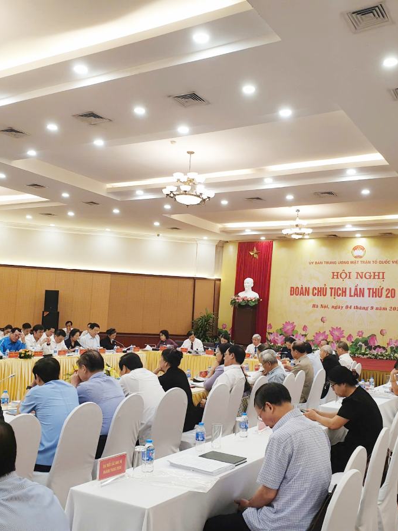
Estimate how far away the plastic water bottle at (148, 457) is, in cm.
270.5
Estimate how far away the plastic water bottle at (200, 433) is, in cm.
368.6
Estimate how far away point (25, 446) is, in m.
3.00
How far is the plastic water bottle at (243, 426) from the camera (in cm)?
361.7
